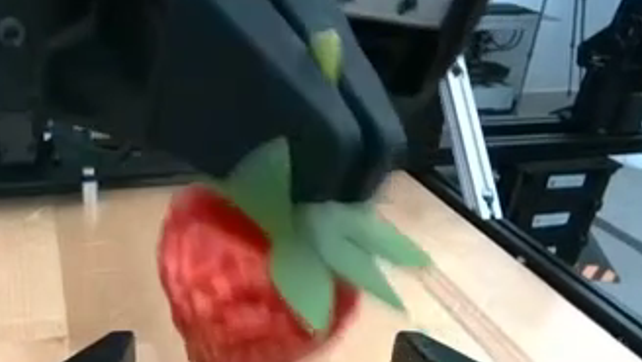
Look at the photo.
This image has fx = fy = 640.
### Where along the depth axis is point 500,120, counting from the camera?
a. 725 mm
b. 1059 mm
a.

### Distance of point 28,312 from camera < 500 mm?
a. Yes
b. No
a.

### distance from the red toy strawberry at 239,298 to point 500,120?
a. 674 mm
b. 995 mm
a.

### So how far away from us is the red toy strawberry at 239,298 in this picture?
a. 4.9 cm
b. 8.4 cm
b.

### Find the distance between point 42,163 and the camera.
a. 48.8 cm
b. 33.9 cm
a.

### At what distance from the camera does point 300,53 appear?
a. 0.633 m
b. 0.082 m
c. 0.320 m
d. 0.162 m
b.

